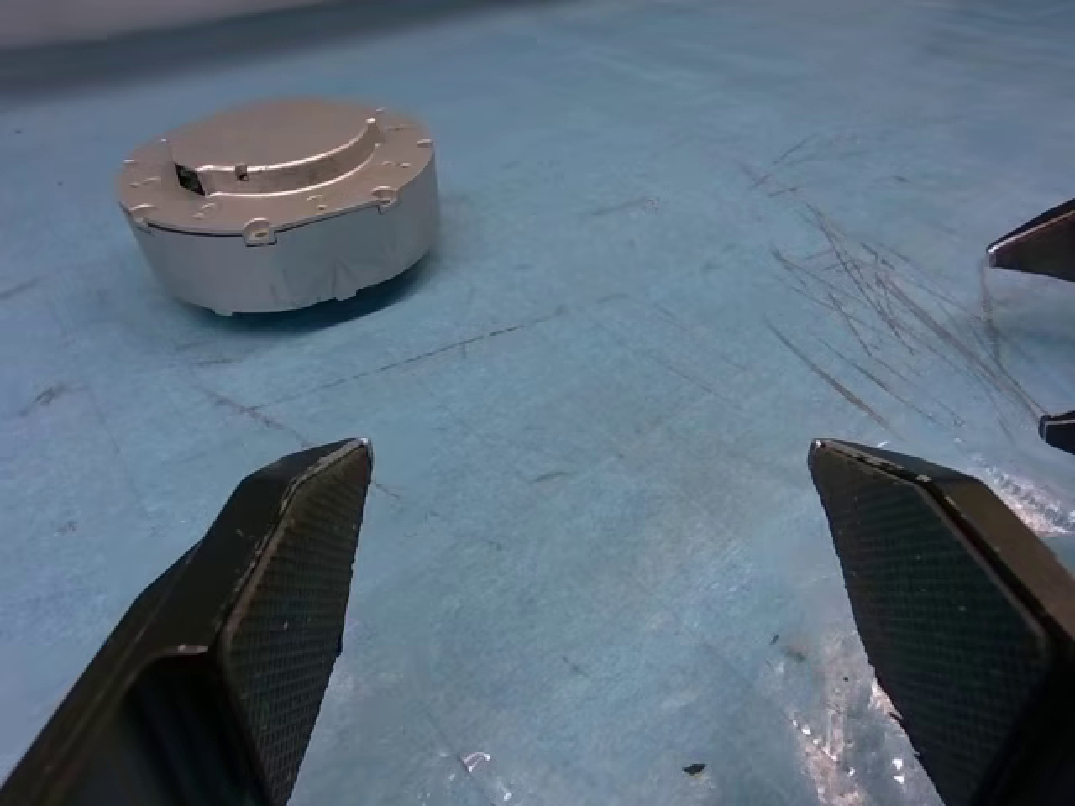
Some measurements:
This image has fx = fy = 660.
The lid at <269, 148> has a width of 8.9 cm.
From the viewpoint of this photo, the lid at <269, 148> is 19.6 cm away.
